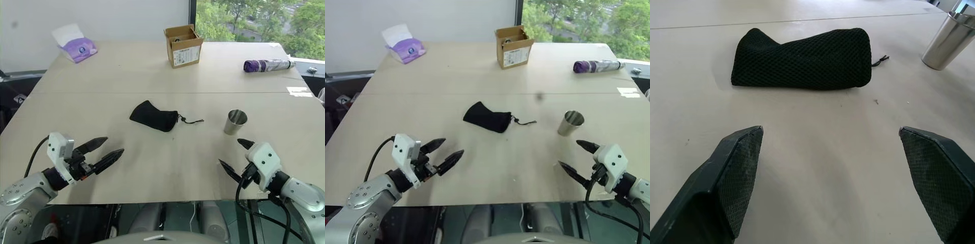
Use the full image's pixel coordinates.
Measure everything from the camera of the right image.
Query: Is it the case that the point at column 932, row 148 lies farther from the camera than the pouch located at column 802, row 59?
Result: No
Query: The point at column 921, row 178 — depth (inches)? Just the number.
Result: 3.2
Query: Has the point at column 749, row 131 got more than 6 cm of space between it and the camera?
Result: Yes
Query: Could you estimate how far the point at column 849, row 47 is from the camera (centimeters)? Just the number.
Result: 21.2
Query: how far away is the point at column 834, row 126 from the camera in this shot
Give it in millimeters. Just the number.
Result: 186
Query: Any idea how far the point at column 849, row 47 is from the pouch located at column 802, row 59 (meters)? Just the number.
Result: 0.053
